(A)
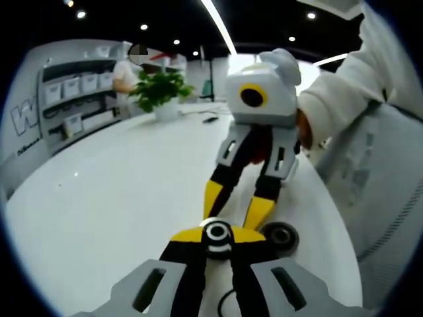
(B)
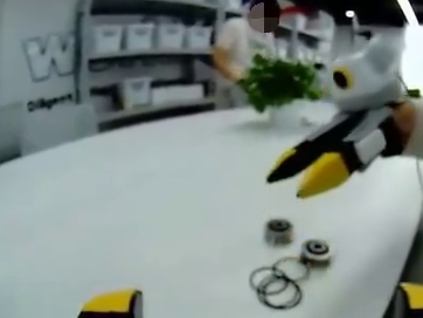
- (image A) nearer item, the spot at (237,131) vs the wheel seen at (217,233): The wheel seen at (217,233)
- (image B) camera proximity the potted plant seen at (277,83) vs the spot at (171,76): The potted plant seen at (277,83)
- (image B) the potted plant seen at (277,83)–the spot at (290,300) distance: 32.3 in
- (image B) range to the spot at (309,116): 49.6 in
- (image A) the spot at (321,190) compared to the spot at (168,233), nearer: The spot at (168,233)
